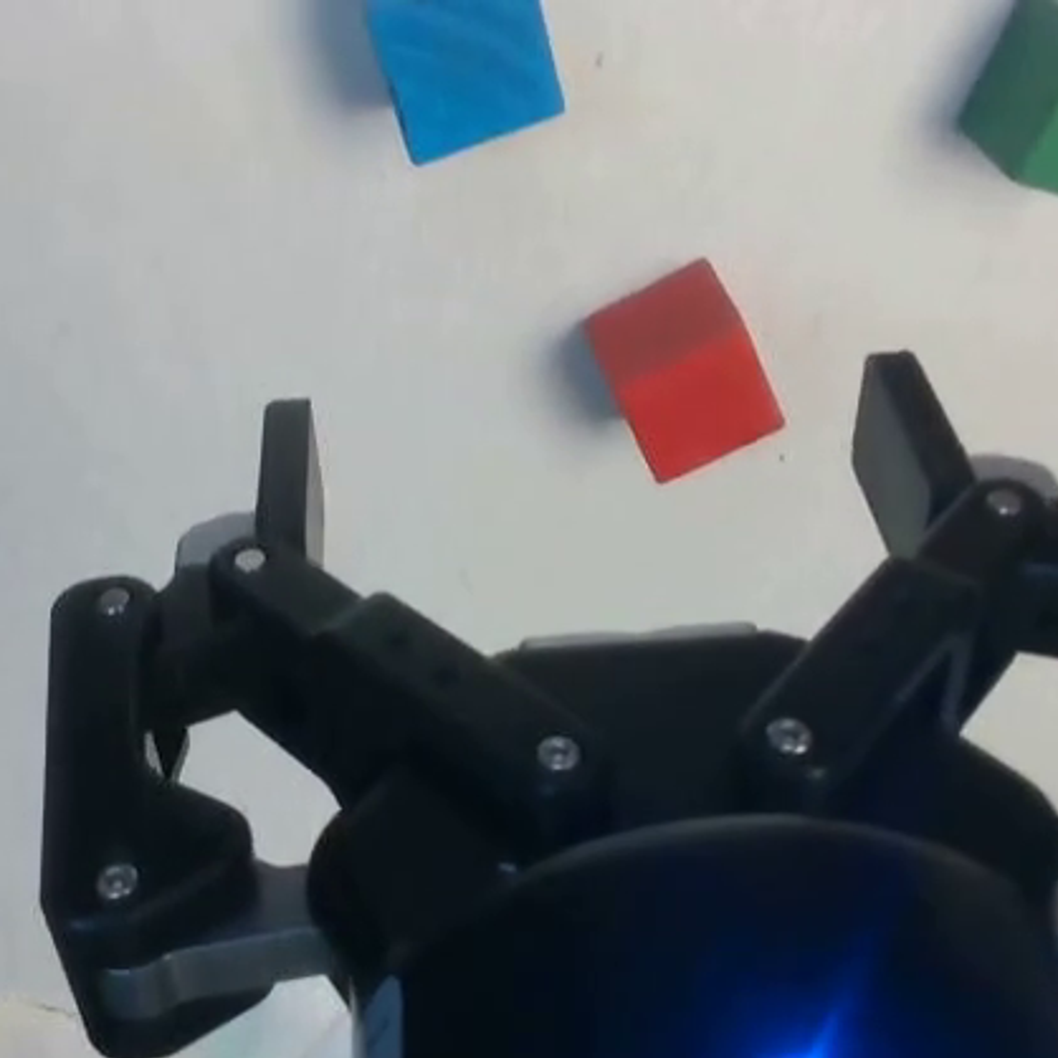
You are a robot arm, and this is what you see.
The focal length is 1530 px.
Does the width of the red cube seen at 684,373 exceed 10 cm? no
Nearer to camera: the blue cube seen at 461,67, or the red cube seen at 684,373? the blue cube
